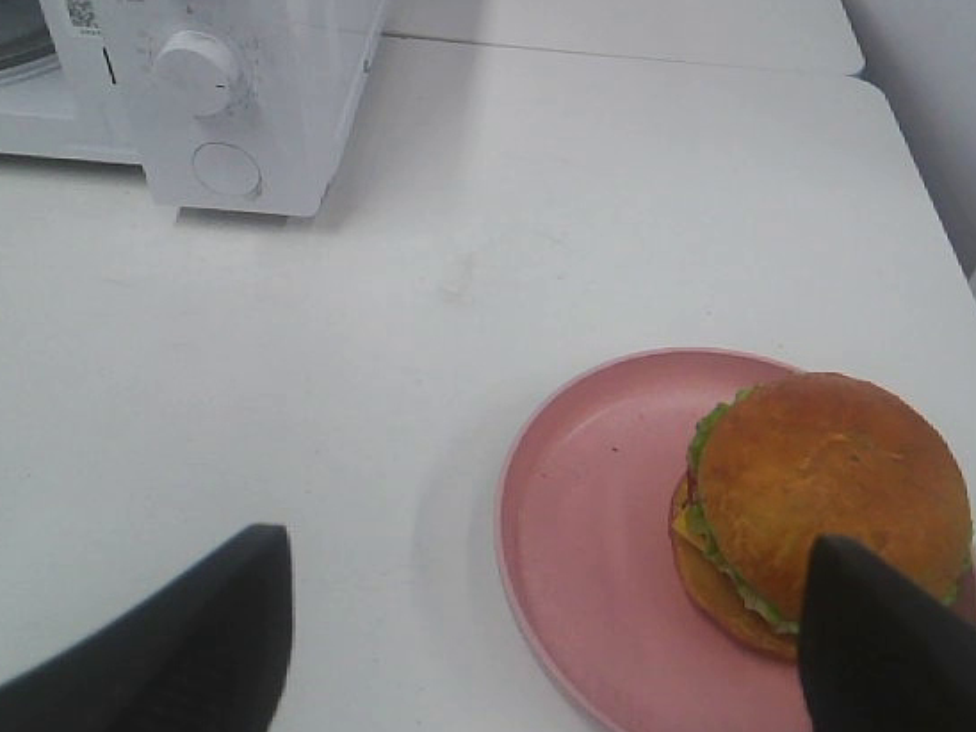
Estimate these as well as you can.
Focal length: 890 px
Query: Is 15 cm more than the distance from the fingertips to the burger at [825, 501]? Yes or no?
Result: no
